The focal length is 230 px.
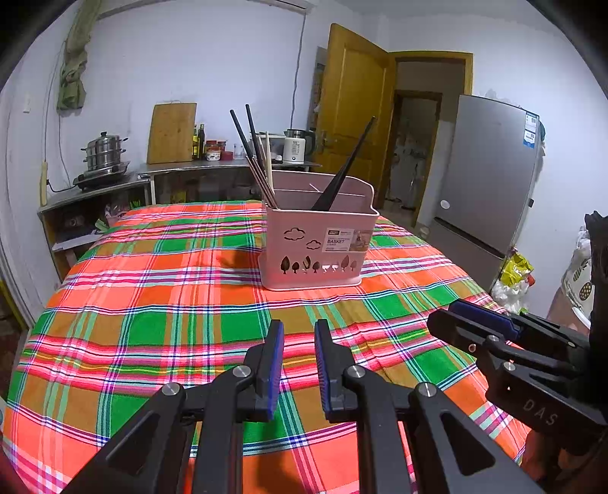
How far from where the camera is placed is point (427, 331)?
26.4cm

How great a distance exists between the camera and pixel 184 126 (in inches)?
49.22

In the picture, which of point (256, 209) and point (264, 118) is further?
point (264, 118)

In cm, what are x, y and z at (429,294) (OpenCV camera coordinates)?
(20.6, 4.6, 33.5)

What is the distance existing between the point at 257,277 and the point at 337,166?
1694 mm

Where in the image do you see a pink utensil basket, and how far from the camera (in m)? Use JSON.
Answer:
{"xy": [315, 247], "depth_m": 0.295}

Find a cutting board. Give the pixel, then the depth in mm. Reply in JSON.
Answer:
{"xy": [171, 133], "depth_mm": 1229}

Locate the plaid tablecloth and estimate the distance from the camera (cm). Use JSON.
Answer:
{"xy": [152, 304], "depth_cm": 24.0}

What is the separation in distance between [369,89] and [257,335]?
212.9cm

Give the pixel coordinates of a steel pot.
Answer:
[103,152]

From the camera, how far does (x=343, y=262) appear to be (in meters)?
0.320

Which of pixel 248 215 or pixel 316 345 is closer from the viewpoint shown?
pixel 316 345

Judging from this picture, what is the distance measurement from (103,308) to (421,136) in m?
4.111

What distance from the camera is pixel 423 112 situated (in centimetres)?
263.5

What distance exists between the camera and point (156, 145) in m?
1.222

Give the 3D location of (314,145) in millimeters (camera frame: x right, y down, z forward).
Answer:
(88, -827, 1458)

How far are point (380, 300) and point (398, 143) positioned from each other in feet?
12.809

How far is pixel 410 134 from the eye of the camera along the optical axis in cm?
315.9

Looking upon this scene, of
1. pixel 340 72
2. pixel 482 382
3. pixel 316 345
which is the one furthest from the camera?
pixel 340 72

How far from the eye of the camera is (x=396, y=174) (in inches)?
137.67

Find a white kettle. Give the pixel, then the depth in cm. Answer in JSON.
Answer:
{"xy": [295, 150], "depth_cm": 140.6}

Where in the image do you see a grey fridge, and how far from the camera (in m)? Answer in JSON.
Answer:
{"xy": [486, 179], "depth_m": 0.843}

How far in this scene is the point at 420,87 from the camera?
7.298 feet
